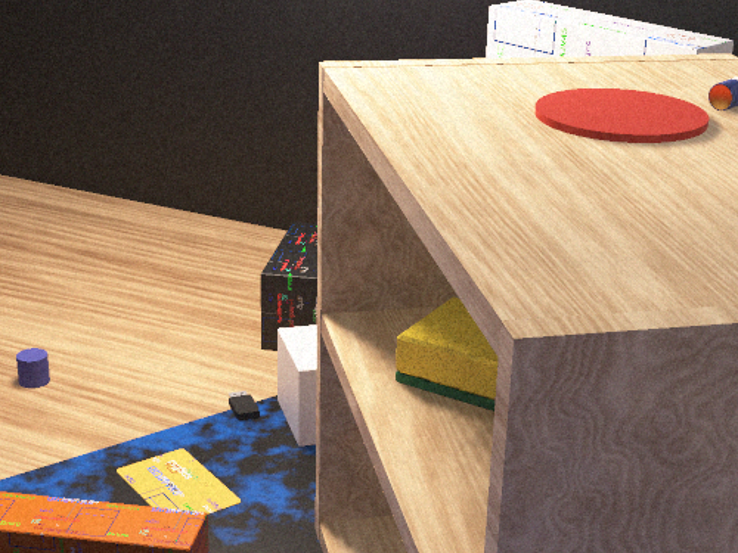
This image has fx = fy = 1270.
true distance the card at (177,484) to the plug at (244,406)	11 centimeters.
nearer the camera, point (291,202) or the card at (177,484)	The card at (177,484).
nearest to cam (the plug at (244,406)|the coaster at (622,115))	The coaster.
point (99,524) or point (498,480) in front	Point (498,480).
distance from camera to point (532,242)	47 centimeters.
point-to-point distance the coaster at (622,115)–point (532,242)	18 centimeters.
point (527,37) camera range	98 centimeters.
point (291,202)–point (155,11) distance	24 centimeters.
